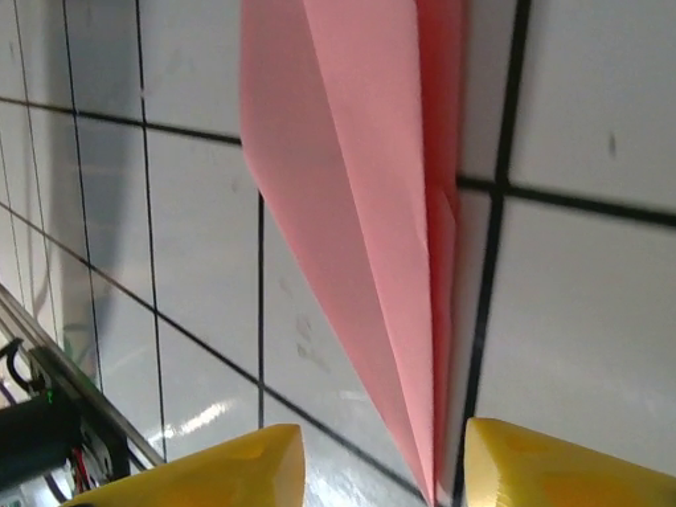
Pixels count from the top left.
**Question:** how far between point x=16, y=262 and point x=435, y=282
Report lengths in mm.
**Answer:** about 504 millimeters

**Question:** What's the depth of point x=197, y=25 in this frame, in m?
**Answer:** about 0.213 meters

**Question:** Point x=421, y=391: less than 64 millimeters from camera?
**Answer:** no

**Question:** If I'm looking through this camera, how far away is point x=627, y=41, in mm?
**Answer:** about 99 millimeters

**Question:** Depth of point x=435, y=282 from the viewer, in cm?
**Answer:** about 14.3 centimeters

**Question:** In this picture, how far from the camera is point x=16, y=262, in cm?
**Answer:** about 51.9 centimeters

